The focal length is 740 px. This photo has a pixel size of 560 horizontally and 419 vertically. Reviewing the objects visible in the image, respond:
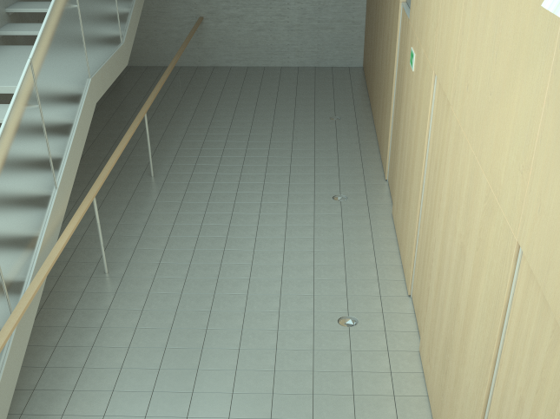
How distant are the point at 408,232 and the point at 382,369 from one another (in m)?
1.77

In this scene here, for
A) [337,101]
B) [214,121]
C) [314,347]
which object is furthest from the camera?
[337,101]

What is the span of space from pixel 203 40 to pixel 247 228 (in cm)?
753

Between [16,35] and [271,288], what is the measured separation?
4621 millimetres

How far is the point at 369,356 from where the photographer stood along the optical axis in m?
6.22

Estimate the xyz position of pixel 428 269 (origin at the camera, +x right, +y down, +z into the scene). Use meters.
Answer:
(1.24, 0.49, 6.24)

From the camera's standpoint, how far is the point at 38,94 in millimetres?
6381

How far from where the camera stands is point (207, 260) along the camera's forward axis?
791 cm

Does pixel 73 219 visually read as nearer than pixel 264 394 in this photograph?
No

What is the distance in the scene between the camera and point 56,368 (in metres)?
6.10

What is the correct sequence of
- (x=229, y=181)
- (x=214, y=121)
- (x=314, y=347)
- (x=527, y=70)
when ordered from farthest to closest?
(x=214, y=121) → (x=229, y=181) → (x=314, y=347) → (x=527, y=70)

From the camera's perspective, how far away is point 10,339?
212 inches

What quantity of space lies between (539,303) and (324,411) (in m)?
2.71

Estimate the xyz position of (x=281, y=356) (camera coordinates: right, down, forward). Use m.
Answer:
(0.01, 1.23, 6.24)

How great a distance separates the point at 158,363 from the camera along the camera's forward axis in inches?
242

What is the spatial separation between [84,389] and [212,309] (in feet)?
5.17

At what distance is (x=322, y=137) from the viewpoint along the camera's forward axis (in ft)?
37.9

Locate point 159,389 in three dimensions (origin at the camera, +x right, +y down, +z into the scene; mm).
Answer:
(-978, 1413, 5813)

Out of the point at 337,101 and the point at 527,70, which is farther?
the point at 337,101

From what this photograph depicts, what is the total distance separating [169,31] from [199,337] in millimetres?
9864

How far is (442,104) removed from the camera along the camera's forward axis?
6.04 metres

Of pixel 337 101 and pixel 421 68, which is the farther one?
pixel 337 101

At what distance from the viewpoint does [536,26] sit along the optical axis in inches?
138
